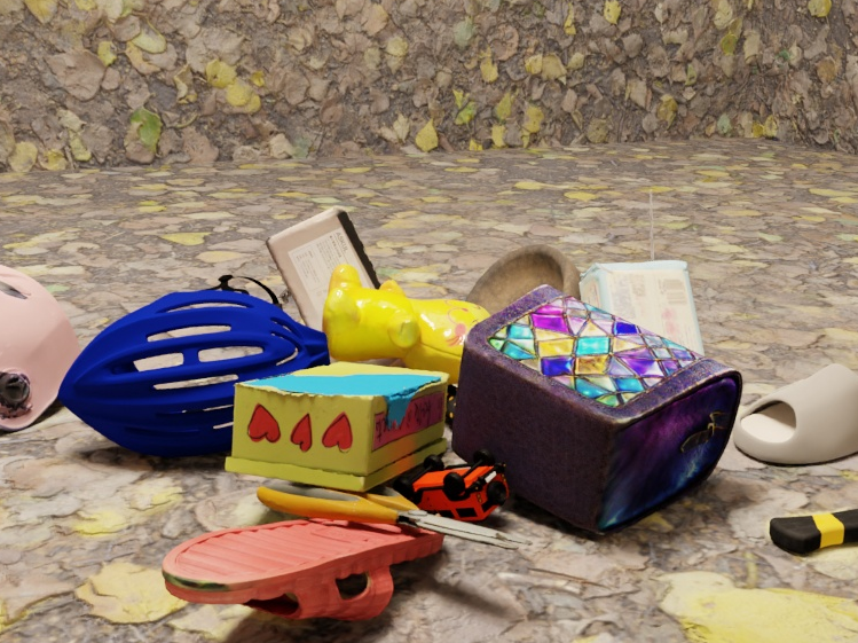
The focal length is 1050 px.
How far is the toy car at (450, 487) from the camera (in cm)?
86.9
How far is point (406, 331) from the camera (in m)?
1.02
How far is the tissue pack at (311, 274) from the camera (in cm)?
112.9
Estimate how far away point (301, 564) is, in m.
0.70
